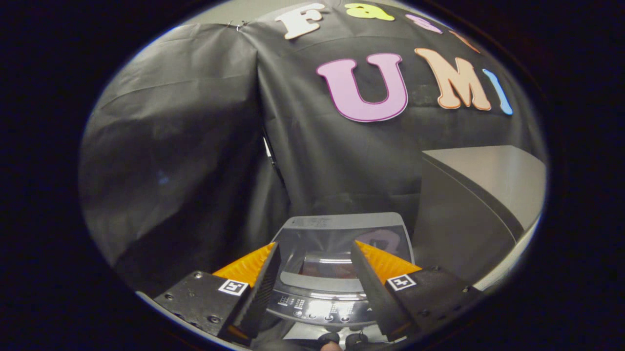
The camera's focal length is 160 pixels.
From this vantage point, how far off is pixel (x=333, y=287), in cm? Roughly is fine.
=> Approximately 25 cm
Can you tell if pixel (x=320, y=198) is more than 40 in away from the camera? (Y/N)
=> N
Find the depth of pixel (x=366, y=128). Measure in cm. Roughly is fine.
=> Approximately 41 cm
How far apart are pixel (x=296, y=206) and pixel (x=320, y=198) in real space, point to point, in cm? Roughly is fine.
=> Approximately 9 cm
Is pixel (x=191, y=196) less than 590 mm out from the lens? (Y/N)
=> Y
